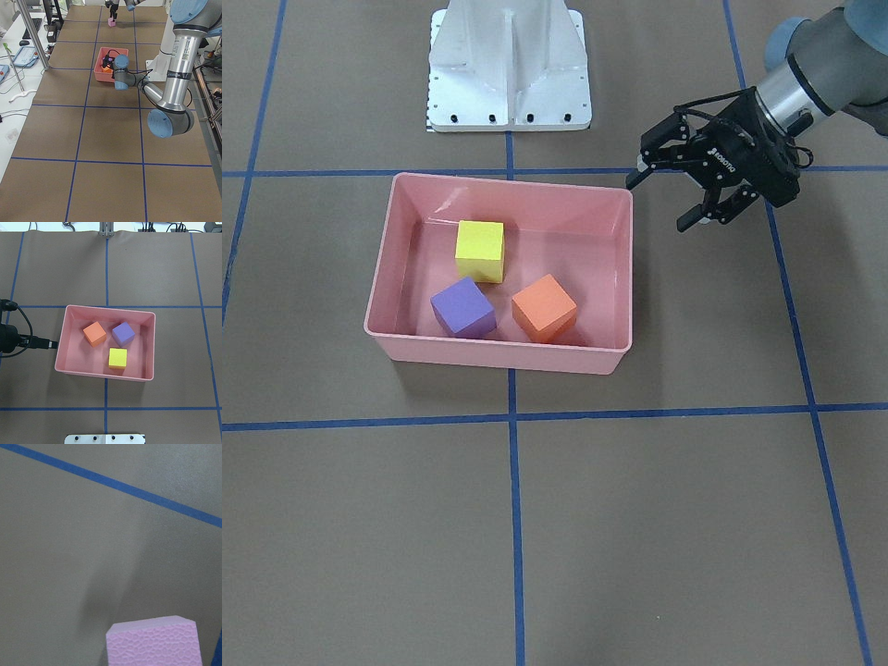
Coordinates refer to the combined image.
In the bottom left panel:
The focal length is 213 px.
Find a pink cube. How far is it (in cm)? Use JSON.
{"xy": [154, 644], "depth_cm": 14.1}
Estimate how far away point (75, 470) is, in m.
0.232
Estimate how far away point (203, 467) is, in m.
0.237
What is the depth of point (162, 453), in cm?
23.9
